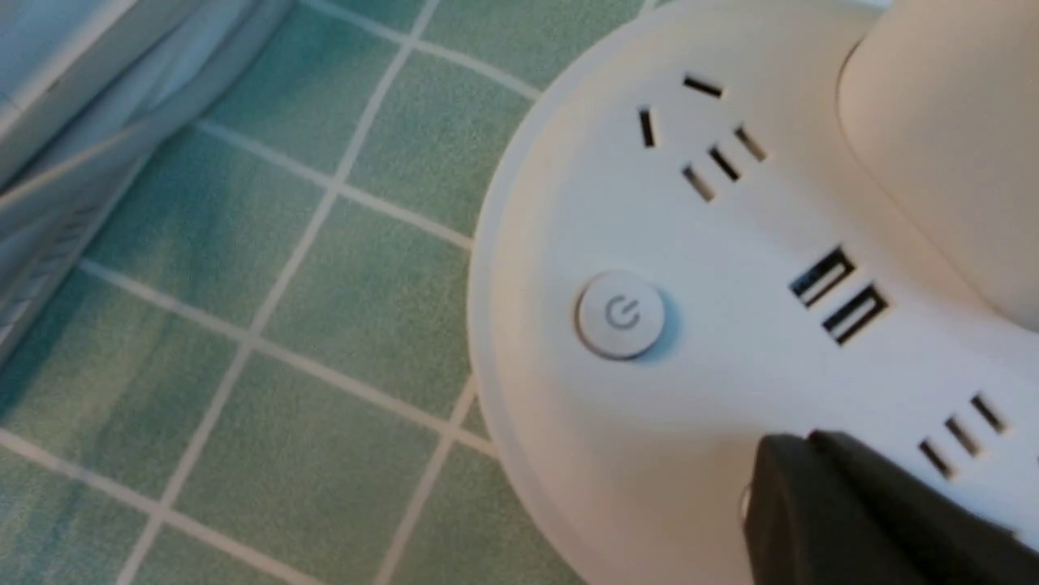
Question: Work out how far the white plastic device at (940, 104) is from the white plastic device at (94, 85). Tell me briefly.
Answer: Just about 15.5 cm.

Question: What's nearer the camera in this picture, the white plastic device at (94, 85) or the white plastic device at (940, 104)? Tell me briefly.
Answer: It looks like the white plastic device at (940, 104) is nearer.

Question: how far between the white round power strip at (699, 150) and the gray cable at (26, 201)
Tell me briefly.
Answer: 12.5 cm

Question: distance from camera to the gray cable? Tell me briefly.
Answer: Close to 13.7 cm.

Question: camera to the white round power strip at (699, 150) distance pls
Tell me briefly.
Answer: Looks like 13.4 cm.

